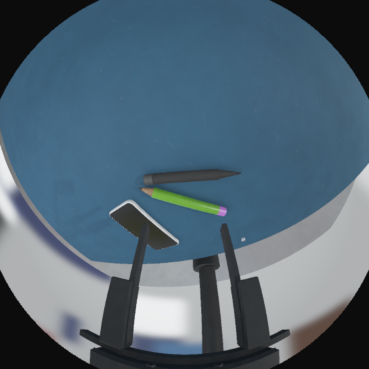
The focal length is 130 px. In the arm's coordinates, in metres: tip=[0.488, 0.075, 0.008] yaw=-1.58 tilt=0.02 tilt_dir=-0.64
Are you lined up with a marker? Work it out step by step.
Marker: pixel (187, 176)
Spot straight below the gripper: (184, 182)
Offset right in the picture ~ 0.004 m
Offset up in the picture ~ 0.010 m
Picture right, in the arm's axes = (cos(yaw), sin(yaw)) = (cos(-1.58), sin(-1.58)) = (-0.009, -1.000)
Picture up, in the arm's axes = (-sin(yaw), cos(yaw)) = (1.000, -0.009)
Move = offset right * picture right + offset up * picture up = 0.004 * (-0.009, -1.000) + 0.010 * (1.000, -0.009) = (0.010, -0.004) m
New position = tip + move = (0.488, 0.075) + (0.010, -0.004) = (0.498, 0.071) m
Length of the move = sqrt(0.010**2 + (-0.004)**2) = 0.011 m
Lined up (within 0.02 m)? 0.011 < 0.02, so yes
